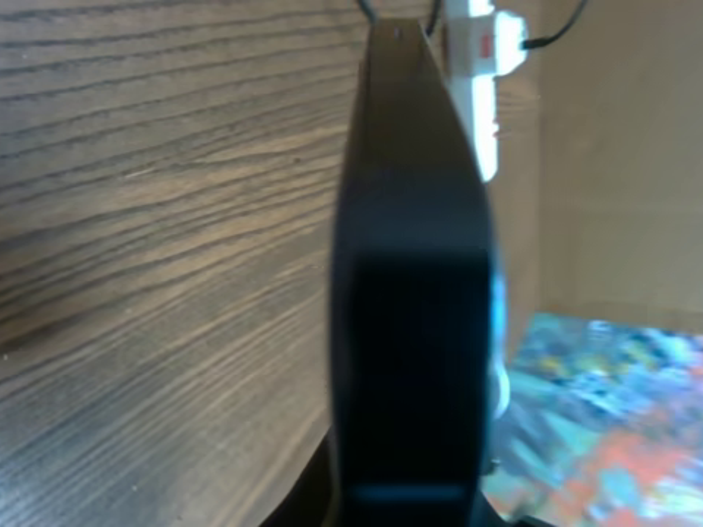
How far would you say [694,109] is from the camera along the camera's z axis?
653mm

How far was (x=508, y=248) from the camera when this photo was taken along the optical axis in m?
0.667

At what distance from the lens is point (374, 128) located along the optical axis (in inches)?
2.49

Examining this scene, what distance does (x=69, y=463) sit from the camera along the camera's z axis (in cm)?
7.3

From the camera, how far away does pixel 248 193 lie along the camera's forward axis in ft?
0.771

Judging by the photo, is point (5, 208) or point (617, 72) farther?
point (617, 72)

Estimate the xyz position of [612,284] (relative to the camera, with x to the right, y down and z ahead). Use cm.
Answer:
(46.4, 3.8, 80.3)

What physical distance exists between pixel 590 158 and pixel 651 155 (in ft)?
0.291

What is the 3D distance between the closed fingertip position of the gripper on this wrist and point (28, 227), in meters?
0.134

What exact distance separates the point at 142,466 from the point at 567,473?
112.9cm

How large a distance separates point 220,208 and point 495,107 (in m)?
0.442

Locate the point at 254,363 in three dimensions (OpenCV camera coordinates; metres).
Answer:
(-0.049, 0.051, 0.248)

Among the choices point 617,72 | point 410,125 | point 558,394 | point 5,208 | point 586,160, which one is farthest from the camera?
point 558,394

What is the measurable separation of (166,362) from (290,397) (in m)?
0.090

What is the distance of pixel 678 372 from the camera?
80.3 centimetres

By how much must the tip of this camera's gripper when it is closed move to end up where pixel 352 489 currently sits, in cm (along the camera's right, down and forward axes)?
(-0.8, -0.8, -4.0)

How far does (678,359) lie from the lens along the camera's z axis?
2.608ft

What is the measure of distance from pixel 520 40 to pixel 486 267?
0.429m

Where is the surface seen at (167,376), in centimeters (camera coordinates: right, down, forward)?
(-7.6, 4.7, 20.6)

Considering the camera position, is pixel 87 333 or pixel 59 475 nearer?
pixel 59 475

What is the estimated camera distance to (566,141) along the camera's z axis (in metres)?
0.763

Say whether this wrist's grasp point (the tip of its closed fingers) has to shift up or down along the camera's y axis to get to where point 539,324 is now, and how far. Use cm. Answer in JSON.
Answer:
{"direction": "down", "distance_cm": 8.5}

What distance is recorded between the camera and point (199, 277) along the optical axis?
21.5 cm

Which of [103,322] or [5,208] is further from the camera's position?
[103,322]

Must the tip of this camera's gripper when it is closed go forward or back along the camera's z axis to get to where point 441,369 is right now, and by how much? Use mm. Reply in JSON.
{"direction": "back", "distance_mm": 47}

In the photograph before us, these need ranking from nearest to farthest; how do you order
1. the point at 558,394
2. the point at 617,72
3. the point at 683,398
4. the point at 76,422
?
the point at 76,422 < the point at 617,72 < the point at 683,398 < the point at 558,394

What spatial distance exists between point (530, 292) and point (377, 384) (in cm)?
84.5
